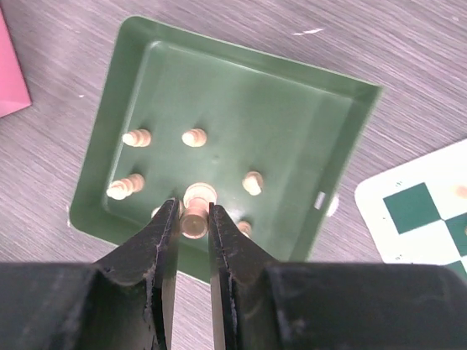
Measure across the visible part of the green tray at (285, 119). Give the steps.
Physical size ~ 19.5 cm
Opposite edges: (95, 121), (334, 189)
Size in the image = sqrt((334 - 95)**2 + (189 - 121)**2) = 248 px
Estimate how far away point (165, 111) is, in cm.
30.9
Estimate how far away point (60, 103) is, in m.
0.329
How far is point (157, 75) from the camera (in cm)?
30.6
